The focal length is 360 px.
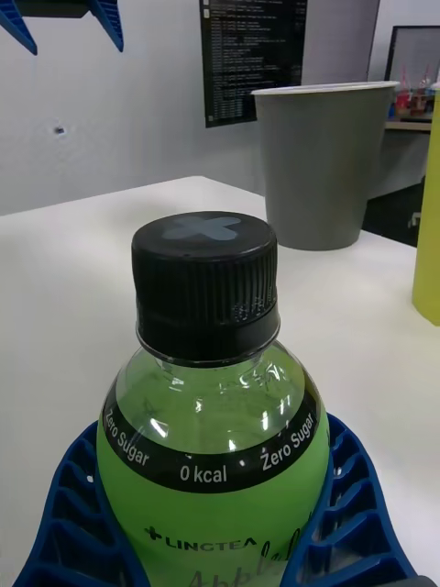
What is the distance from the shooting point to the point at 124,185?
71.74 inches

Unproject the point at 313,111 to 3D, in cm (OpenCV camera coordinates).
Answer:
(12.5, -23.9, 45.8)

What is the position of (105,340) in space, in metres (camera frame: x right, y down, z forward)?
(-0.126, 0.049, 0.408)

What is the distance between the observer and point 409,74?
2.367 meters

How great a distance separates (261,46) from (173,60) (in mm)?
427

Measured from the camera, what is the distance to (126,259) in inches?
23.70

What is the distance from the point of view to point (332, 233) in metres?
0.558

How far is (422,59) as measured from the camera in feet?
7.810

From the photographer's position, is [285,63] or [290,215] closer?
[290,215]

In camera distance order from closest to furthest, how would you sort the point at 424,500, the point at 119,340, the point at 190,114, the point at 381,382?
the point at 424,500
the point at 381,382
the point at 119,340
the point at 190,114

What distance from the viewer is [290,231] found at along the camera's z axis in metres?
0.577

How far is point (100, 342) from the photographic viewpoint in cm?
40.5

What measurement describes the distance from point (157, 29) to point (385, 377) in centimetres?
186.7

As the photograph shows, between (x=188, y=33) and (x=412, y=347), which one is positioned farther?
(x=188, y=33)

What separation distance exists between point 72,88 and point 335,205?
1.486 meters

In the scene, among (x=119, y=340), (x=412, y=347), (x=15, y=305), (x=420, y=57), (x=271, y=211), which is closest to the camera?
(x=412, y=347)

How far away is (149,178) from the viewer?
6.170ft

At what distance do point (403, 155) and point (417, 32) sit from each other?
0.929 m

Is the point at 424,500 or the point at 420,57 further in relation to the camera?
the point at 420,57

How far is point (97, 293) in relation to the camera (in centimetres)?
50.4

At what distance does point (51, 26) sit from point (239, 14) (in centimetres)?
75.4

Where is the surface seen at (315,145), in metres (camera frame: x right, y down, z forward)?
(0.134, -0.205, 0.483)

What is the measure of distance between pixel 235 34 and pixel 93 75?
2.078ft
